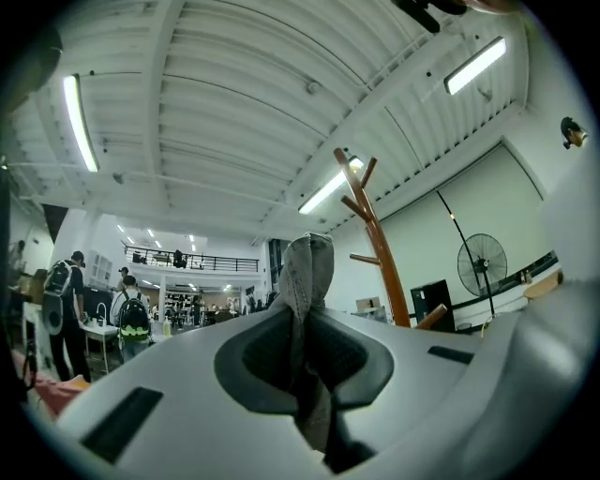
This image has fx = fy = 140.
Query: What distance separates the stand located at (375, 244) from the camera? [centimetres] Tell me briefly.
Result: The stand located at (375, 244) sits 32.2 centimetres from the camera.
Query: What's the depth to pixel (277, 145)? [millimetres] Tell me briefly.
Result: The distance between the lens and pixel (277, 145) is 1722 millimetres.
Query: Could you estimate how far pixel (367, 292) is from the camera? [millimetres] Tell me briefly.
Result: From the viewpoint of this photo, pixel (367, 292) is 3202 millimetres away.
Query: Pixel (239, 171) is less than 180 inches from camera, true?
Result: Yes
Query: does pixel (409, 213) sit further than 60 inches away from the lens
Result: Yes
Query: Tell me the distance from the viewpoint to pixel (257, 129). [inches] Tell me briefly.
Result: From the viewpoint of this photo, pixel (257, 129) is 57.8 inches away.
